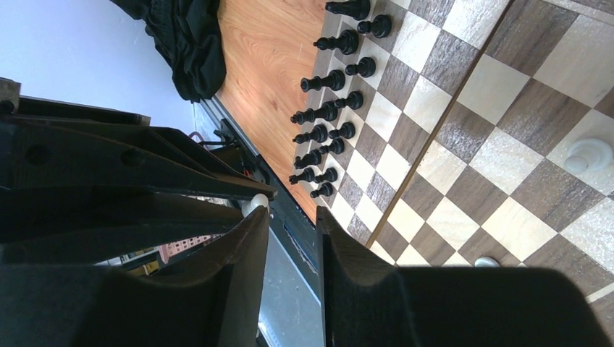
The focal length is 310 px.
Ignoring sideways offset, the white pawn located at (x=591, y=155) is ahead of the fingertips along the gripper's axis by 1.8 centimetres.
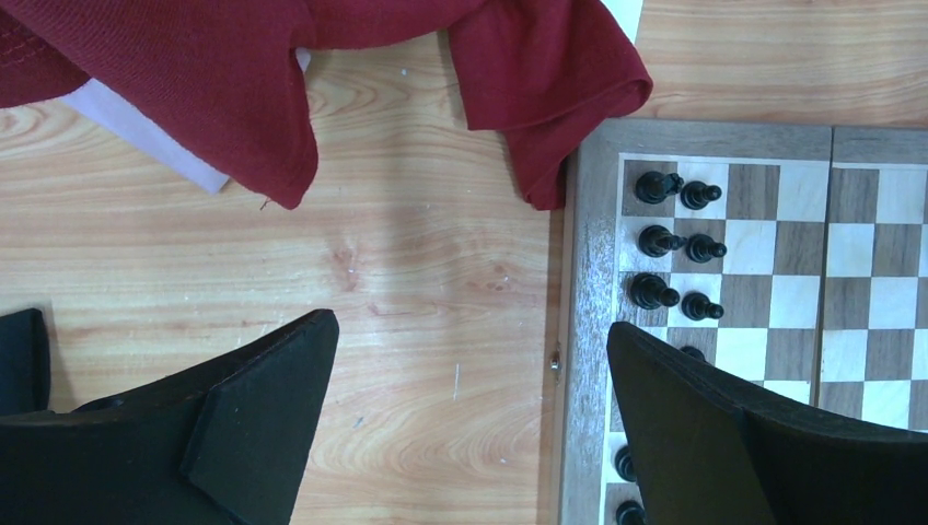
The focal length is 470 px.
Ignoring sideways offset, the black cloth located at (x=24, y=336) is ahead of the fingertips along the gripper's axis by 5.2 centimetres.
